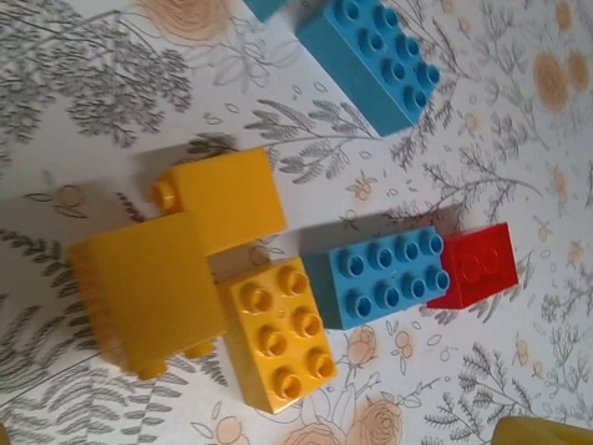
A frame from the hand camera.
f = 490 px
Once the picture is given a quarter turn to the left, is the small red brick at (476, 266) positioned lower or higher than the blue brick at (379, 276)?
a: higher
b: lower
a
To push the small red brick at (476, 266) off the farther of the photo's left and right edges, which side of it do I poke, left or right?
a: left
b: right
b
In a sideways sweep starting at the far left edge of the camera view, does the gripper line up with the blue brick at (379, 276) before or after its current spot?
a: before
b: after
b
